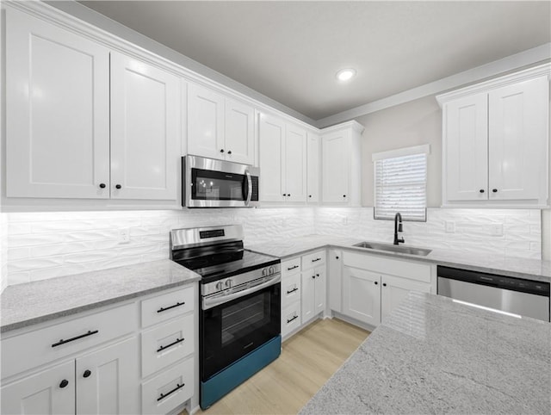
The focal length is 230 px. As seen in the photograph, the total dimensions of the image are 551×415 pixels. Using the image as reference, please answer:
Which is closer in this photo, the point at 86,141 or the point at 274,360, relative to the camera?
the point at 86,141

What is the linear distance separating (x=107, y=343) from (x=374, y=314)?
7.91ft

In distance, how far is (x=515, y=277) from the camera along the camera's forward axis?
5.78ft

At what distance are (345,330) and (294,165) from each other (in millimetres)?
2052

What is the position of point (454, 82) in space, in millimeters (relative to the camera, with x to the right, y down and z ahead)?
(1944, -1363, 2510)

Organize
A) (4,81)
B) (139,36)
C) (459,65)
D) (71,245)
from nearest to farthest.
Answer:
(4,81) < (71,245) < (139,36) < (459,65)

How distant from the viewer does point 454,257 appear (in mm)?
2166

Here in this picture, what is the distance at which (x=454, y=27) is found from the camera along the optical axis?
1818mm

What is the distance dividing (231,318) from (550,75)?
317 cm

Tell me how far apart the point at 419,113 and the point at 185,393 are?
11.6 ft

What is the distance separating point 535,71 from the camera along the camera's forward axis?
1.87 metres

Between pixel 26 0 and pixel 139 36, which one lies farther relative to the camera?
pixel 139 36

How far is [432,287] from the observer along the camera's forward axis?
214 centimetres

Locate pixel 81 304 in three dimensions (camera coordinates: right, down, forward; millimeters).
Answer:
(-975, 486, 1158)

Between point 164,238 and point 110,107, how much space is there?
1.07 meters

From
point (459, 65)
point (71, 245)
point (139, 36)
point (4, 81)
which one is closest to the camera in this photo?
point (4, 81)

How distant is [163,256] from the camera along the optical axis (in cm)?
202

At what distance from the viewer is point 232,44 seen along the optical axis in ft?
6.63

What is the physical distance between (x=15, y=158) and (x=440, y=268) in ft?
10.2

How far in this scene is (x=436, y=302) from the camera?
3.60 feet

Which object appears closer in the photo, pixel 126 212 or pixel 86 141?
pixel 86 141

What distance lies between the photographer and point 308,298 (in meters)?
2.65

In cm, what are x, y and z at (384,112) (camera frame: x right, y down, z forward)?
(144, -126, 306)
